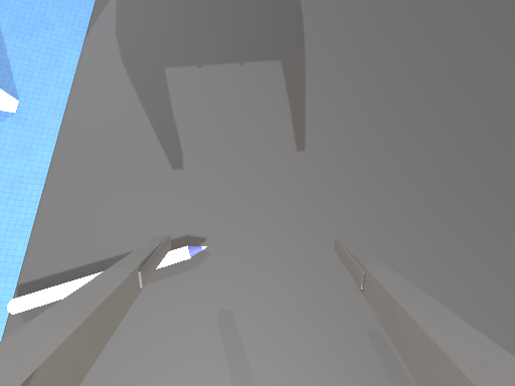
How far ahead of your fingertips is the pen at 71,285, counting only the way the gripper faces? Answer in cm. 1.4 centimeters
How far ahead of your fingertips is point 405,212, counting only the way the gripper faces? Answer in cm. 9.1 centimeters
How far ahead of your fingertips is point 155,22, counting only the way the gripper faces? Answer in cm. 11.2 centimeters
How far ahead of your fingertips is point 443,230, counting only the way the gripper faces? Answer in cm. 9.1 centimeters
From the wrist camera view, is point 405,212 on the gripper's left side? No
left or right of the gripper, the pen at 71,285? Left
